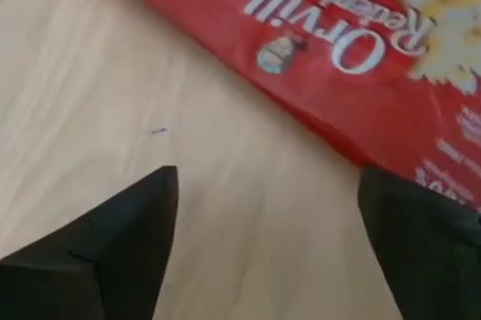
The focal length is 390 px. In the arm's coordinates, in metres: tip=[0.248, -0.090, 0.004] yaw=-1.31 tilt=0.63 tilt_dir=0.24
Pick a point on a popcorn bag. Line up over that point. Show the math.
Popcorn bag: at (413, 26)
Where the gripper would land: (266, 193)
Error right in the picture ≈ 0.048 m
Error up in the picture ≈ 0.051 m
Picture right, in the arm's axes = (cos(yaw), sin(yaw)) = (cos(-1.31), sin(-1.31)) = (0.258, -0.966)
Picture up, in the arm's axes = (-sin(yaw), cos(yaw)) = (0.966, 0.258)
Move = error right × picture right + error up × picture up = 0.048 × (0.258, -0.966) + 0.051 × (0.966, 0.258) = (0.062, -0.033) m
Goal = tip + move = (0.248, -0.090) + (0.062, -0.033) = (0.310, -0.123) m
Distance to move = √(0.062² + (-0.033)²) = 0.070 m
Lined up before moving (within 0.02 m)? 0.070 ≥ 0.02, so no
